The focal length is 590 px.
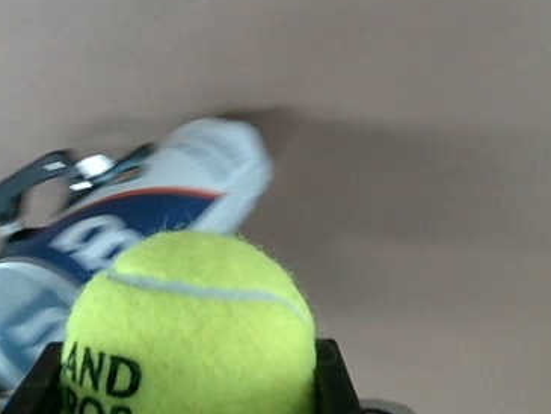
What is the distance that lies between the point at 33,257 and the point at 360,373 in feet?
0.964

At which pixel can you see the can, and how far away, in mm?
(113,239), 274 mm

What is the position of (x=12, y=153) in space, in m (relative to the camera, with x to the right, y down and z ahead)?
(-0.231, -0.047, 0.495)

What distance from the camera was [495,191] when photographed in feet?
1.213

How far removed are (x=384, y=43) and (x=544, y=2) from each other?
0.087 m

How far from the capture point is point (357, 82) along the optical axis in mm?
367

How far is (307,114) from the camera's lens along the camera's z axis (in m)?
0.388

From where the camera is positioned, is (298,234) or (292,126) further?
(298,234)

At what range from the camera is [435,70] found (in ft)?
1.140

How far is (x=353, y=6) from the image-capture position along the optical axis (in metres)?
0.346

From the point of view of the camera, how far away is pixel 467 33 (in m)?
0.333

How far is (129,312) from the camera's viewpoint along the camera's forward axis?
0.413ft

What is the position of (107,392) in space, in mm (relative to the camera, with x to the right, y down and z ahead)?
(-35, 38, 122)

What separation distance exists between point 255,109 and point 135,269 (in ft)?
0.905

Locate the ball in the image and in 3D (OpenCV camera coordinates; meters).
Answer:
[189,367], at (-0.018, 0.032, 0.121)

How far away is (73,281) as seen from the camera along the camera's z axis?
0.254 metres

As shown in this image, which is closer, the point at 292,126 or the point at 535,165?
the point at 535,165

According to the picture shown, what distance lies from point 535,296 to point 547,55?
15.7cm

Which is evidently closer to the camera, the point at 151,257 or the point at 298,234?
the point at 151,257
